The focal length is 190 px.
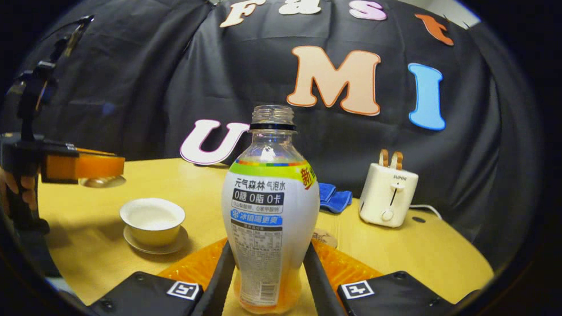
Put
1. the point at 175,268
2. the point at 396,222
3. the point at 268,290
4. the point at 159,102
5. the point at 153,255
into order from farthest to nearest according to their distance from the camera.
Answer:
the point at 159,102
the point at 396,222
the point at 153,255
the point at 268,290
the point at 175,268

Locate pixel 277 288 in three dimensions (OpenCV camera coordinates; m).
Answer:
(-0.001, 0.118, 0.110)

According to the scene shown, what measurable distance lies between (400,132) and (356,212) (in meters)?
0.42

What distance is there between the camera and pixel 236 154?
0.93m

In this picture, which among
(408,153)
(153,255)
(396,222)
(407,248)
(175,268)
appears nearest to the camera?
(175,268)

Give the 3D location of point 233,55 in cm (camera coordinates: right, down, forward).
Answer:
(-26.8, -67.8, 88.5)

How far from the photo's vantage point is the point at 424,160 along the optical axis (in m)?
0.60

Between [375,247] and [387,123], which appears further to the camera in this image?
[387,123]

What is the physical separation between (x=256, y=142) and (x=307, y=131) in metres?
0.70

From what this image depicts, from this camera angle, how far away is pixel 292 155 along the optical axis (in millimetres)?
108

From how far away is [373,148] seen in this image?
698 mm

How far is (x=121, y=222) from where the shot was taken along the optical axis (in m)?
0.23

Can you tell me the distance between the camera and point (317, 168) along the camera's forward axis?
0.80m

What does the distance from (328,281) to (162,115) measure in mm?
1246

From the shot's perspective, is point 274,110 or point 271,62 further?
point 271,62

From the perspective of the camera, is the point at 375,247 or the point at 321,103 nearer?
the point at 375,247

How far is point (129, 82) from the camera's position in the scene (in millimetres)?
686

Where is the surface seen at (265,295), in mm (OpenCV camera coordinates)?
(-11, 129, 110)

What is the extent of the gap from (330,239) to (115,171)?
0.43 meters

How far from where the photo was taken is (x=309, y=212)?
3.98 inches

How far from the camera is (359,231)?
0.41m

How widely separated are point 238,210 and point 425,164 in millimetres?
823

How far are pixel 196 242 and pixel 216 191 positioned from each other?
0.29 meters
